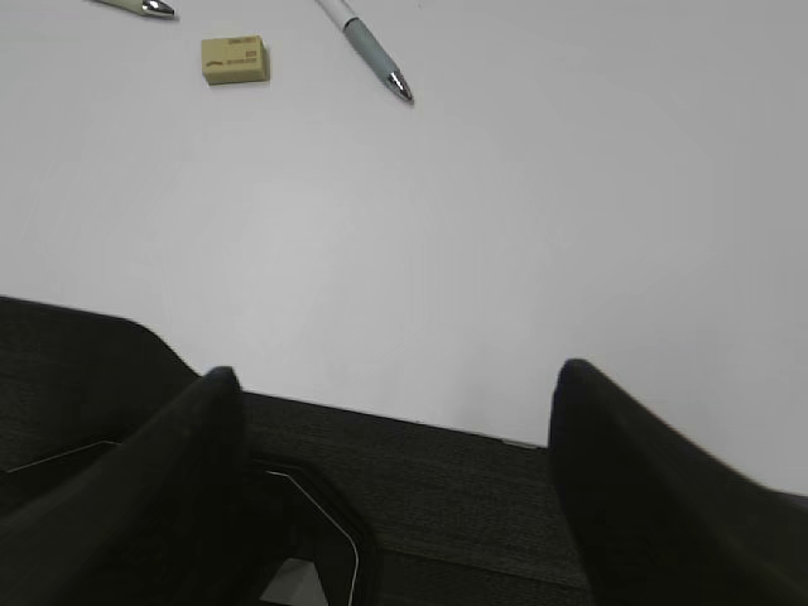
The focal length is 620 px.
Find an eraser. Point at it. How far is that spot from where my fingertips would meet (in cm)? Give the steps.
Where the fingertips would meet: at (400, 409), depth ≈ 12.1 cm
Eraser: at (236, 59), depth ≈ 32.8 cm
Ahead = object depth − fingertip depth = 32.8 − 12.1 = 20.7 cm
Right of the fingertips ≈ -8.8 cm
Down from the fingertips ≈ -14.1 cm
Total distance = √(ahead² + right² + down²) = √(20.7² + (-8.8)² + (-14.1)²) = 26.5 cm
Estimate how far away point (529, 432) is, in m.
0.29
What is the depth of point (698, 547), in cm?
6.7
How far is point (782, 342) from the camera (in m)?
0.30
